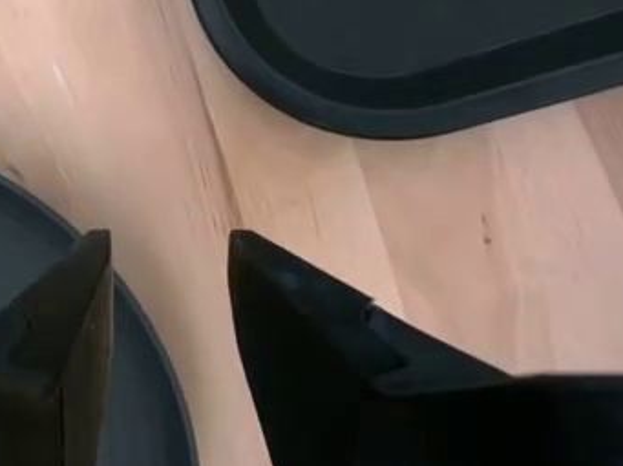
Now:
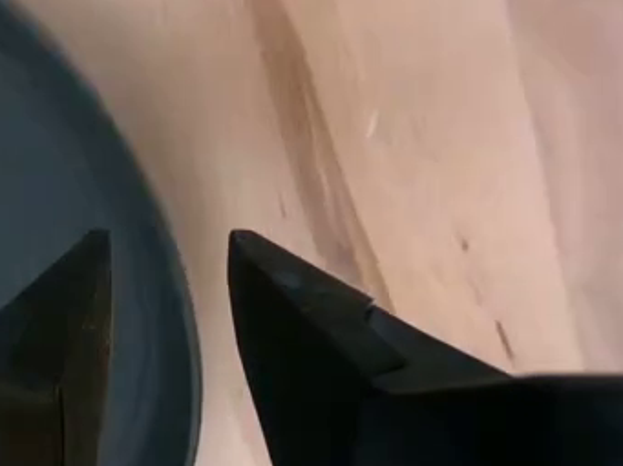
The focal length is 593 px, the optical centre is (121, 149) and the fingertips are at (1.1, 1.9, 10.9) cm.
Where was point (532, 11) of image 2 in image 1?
[402, 259]
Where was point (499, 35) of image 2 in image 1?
[384, 270]
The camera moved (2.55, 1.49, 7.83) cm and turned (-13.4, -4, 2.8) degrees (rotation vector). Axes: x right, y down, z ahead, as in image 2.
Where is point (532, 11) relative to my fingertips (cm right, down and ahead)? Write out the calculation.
Same point in image 1: (402, 259)
Lens distortion: small
Corrected for the turn = (402, 259) rotated by (13.4, 4, -2.8) degrees = (452, 105)
Shift in y = 105 - 11 = 94 px
Pixels from centre = 105 - 149 = -44 px
Depth = (focal length * move down - pixels from centre * move ahead) / shift = (593 * 1.49 - (-44) * 7.83) / 94 = (883.57 - (-344.52)) / 94 = 1228.09 / 94 = 13.1 cm
Right of the camera = (x - centre x) * depth / focal length = (532 - 121) * 13.1 / 593 = 9.1 cm
Down from the camera = (y - centre y) * depth / focal length = (11 - 149) * 13.1 / 593 = -3.0 cm
From the fingertips = (right, down, depth) - fingertips = (9.1, -3.0, 13.1) - (1.1, 1.9, 10.9) = (8.0, -4.9, 2.2) cm
Between the fingers? no
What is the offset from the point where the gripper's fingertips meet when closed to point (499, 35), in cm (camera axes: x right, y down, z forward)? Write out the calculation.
Same point in image 1: (384, 270)
Lens distortion: small
Corrected for the turn = (384, 270) rotated by (13.4, 4, -2.8) degrees = (432, 117)
Shift in y = 117 - 35 = 82 px
Pixels from centre = 117 - 149 = -32 px
Depth = (focal length * move down - pixels from centre * move ahead) / shift = (593 * 1.49 - (-32) * 7.83) / 82 = (883.57 - (-250.56)) / 82 = 1134.13 / 82 = 13.8 cm
Right of the camera = (x - centre x) * depth / focal length = (499 - 121) * 13.8 / 593 = 8.8 cm
Down from the camera = (y - centre y) * depth / focal length = (35 - 149) * 13.8 / 593 = -2.7 cm
From the fingertips = (right, down, depth) - fingertips = (8.8, -2.7, 13.8) - (1.1, 1.9, 10.9) = (7.7, -4.6, 2.9) cm
Between the fingers? no
